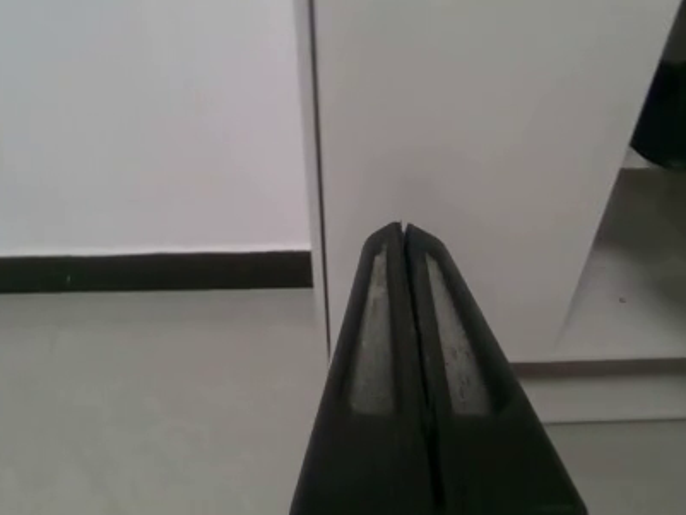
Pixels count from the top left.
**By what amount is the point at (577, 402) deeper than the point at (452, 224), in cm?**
23 centimetres.

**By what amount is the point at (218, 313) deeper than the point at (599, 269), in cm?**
13 centimetres.

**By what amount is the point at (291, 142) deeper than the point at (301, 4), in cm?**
37 centimetres.

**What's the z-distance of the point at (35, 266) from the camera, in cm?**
84 centimetres.

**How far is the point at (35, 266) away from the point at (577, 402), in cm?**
80 centimetres.

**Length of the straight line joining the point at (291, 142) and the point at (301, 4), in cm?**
37 centimetres.

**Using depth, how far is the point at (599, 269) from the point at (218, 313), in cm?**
54 centimetres.

